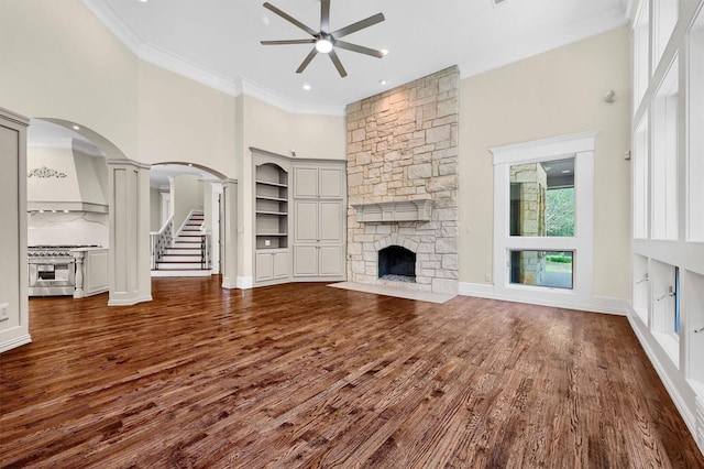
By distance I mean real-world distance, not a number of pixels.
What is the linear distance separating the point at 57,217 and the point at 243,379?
620 centimetres

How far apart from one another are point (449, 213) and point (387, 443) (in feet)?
14.0

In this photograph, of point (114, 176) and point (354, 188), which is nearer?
point (114, 176)

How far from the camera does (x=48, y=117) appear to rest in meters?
3.17

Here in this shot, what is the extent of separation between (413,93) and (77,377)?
6.02m

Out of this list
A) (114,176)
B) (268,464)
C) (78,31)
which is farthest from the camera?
(114,176)

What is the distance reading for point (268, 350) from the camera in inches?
106

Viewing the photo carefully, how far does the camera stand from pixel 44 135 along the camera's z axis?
5395 millimetres

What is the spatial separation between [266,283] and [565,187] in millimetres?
5439

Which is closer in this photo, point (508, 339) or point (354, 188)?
point (508, 339)

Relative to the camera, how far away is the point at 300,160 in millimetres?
6602

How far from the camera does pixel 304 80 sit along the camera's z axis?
223 inches

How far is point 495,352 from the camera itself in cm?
265

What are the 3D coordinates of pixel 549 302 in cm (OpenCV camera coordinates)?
(289, 99, 435)

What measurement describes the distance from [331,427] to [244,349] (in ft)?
4.61

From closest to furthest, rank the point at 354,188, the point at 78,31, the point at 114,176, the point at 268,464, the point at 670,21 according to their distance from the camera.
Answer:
the point at 268,464, the point at 670,21, the point at 78,31, the point at 114,176, the point at 354,188

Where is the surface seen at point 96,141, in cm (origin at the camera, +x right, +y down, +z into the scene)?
(-342, -124, 399)

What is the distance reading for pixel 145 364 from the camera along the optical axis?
7.91 feet

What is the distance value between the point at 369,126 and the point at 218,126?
117 inches

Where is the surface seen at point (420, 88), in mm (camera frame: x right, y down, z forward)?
(1285, -2724, 5562)

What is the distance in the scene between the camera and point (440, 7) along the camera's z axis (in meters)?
3.80

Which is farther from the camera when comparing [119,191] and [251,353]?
[119,191]

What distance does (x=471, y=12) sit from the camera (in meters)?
3.89
